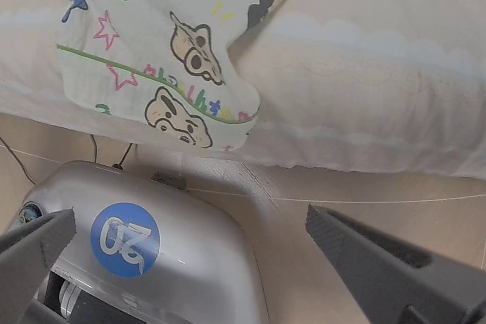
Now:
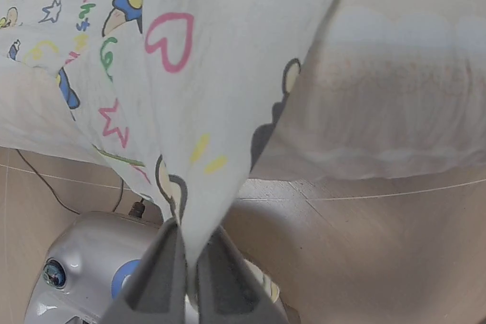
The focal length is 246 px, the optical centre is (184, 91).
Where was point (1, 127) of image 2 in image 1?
[2, 84]
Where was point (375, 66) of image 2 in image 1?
[351, 62]
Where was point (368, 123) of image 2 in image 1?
[341, 105]
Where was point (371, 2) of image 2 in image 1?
[354, 16]
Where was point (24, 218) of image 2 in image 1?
out of view
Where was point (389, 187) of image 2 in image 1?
[346, 195]
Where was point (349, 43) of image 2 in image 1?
[334, 42]
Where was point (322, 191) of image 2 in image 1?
[285, 191]
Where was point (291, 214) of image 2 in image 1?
[254, 209]
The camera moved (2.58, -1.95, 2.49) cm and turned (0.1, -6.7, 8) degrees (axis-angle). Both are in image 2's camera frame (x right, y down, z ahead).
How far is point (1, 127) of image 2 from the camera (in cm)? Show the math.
Same point in image 1: (2, 84)
Lens distortion: too large to triangulate
Depth by eye ≈ 21.2 cm
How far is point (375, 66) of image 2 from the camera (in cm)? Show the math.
Same point in image 1: (351, 62)
Lens distortion: too large to triangulate
Depth by eye ≈ 8.3 cm
